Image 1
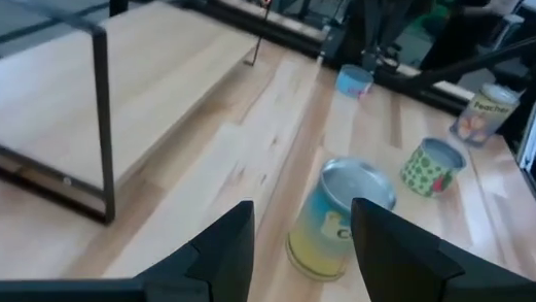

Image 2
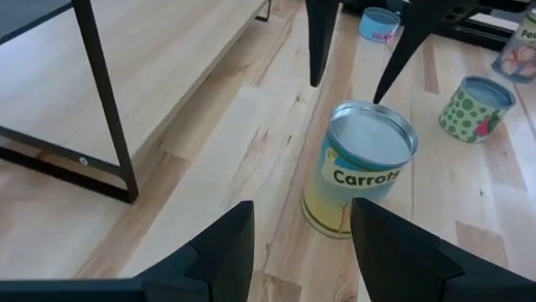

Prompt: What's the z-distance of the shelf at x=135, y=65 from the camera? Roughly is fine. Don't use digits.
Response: Three hundred fifty millimetres

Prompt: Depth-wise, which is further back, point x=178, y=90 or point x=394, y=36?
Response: Point x=394, y=36

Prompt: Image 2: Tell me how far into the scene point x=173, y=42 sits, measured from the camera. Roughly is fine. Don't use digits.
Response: Three hundred ninety-two millimetres

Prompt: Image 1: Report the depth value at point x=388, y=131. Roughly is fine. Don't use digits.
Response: Five hundred sixty-nine millimetres

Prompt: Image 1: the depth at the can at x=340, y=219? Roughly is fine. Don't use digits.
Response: Two hundred sixty-one millimetres

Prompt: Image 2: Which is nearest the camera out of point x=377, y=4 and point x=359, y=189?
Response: Point x=359, y=189

